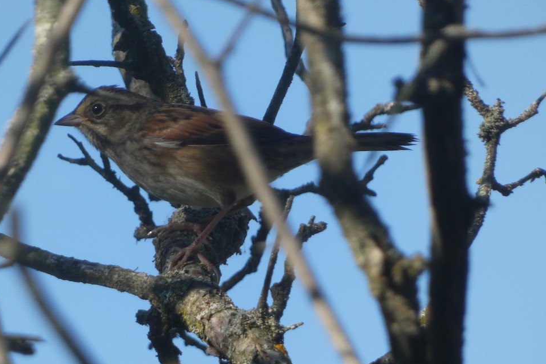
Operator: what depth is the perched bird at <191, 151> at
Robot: 0.403 metres
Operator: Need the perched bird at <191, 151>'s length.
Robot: 0.130 metres
